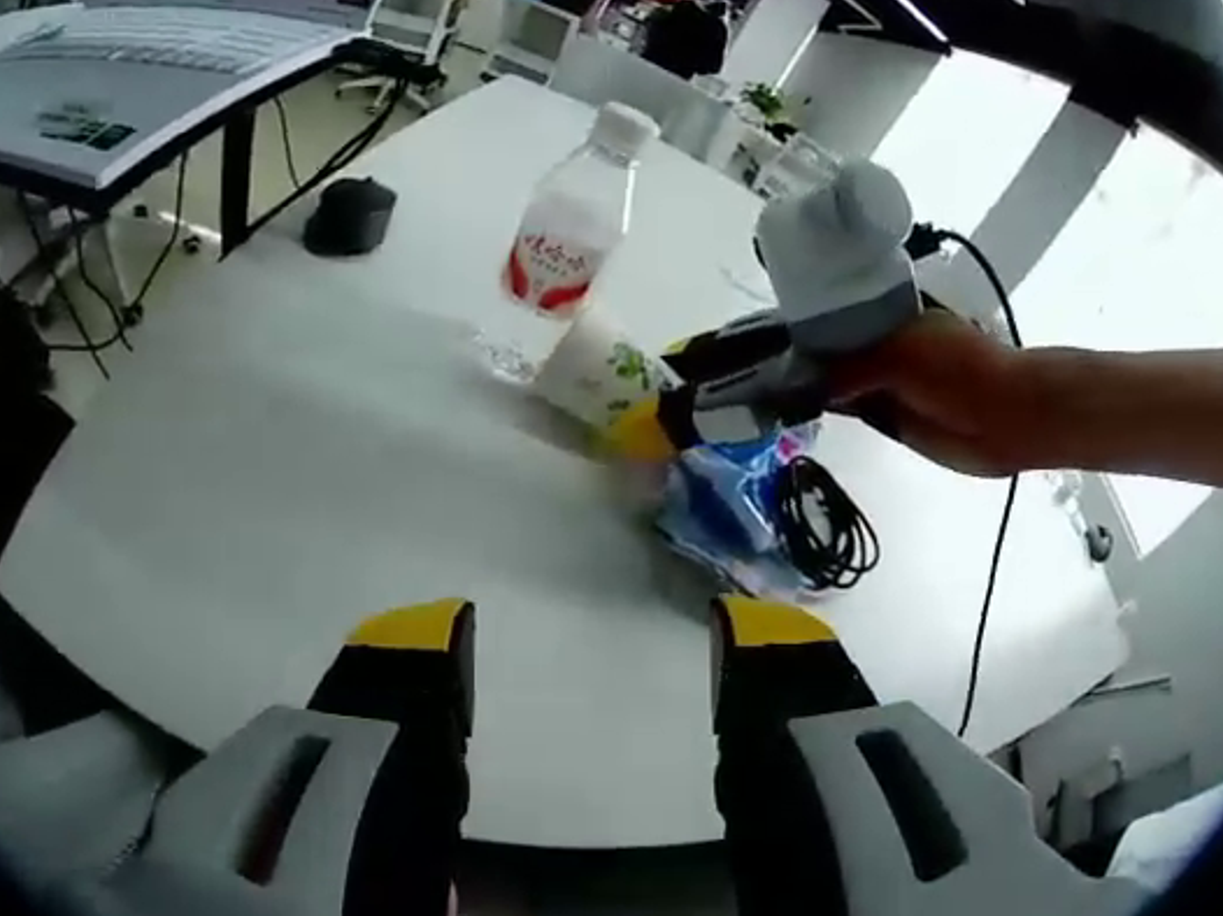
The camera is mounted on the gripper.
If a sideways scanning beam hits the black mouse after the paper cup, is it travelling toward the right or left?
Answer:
left
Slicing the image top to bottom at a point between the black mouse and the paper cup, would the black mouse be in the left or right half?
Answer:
left
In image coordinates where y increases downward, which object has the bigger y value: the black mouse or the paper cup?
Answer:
the paper cup
